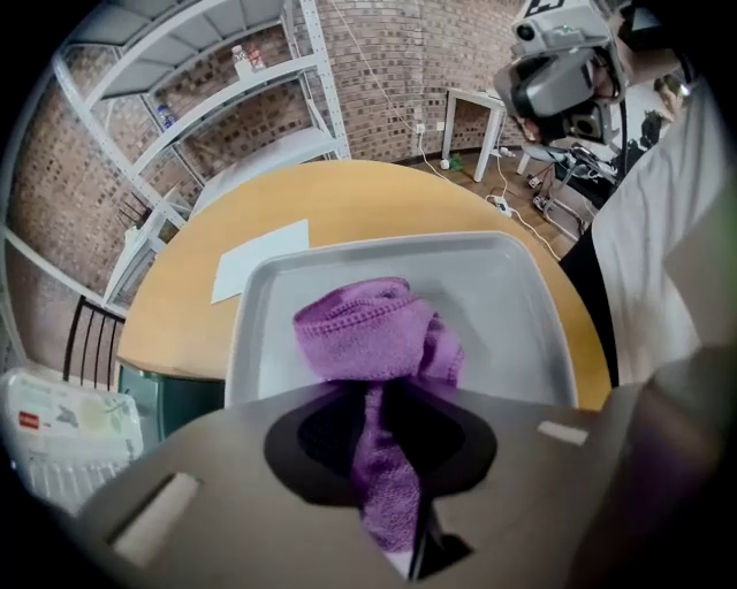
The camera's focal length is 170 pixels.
**Depth of the spot at (301, 297) from the viewer? Reply in plain English.**
Around 5.8 inches.

**Depth of the purple cloth located at (374, 334) from the viewer? Reply in plain English.**
Around 3.4 inches.

**Depth of the spot at (373, 185) from the viewer? Reply in plain English.**
Around 9.1 inches.

**Depth of the spot at (447, 414) from the viewer? Reply in plain English.**
Around 2.2 inches.

**Depth of the spot at (403, 224) from the viewer? Reply in plain English.**
Around 7.4 inches.

**Depth of the spot at (387, 361) from the viewer? Reply in plain English.**
Around 3.4 inches.

**Give me the range from the camera to the spot at (525, 270). Reply in plain English.**
Approximately 4.8 inches.

